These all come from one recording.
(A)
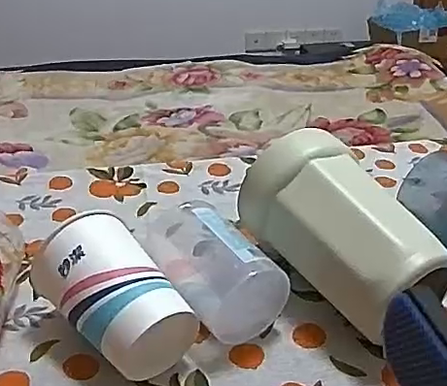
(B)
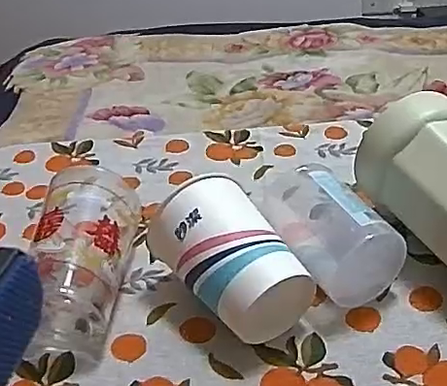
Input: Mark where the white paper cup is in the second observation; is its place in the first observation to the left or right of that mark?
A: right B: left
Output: B: left
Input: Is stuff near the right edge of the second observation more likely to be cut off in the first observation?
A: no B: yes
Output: A: no
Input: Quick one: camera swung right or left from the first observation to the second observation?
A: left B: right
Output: A: left
